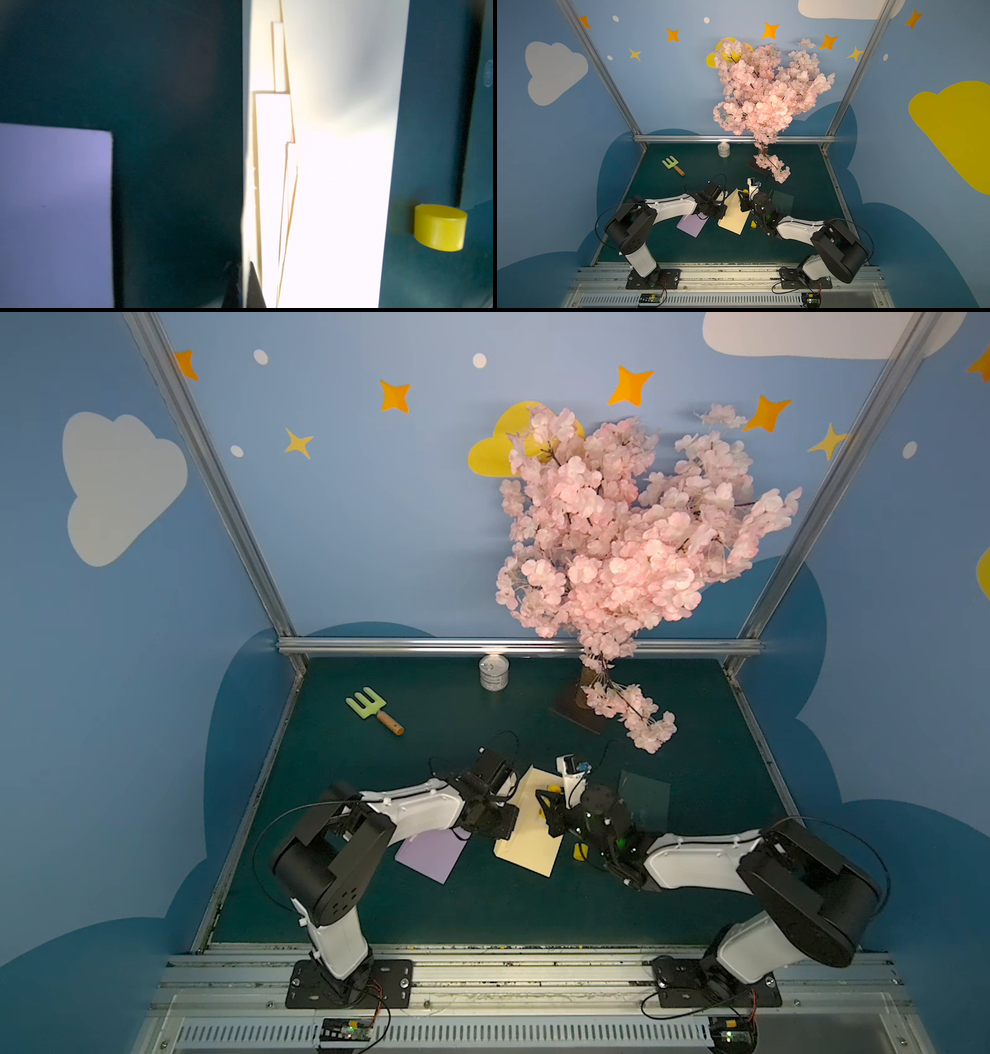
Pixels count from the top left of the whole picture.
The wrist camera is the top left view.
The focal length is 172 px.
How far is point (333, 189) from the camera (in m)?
0.109
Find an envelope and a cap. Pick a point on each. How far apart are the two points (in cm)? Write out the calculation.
Envelope: pixel (333, 186), depth: about 10.9 cm
Cap: pixel (440, 228), depth: about 12.2 cm
Difference across the image: about 8.9 cm
Depth difference = 12.2 - 10.9 = 1.3 cm
Distance = sqrt(difference across the image^2 + depth difference^2) = sqrt(8.9^2 + 1.3^2) = 9.0 cm
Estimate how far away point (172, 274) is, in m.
0.087
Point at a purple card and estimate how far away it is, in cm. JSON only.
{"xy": [52, 213], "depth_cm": 7.0}
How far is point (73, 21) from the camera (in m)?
0.065
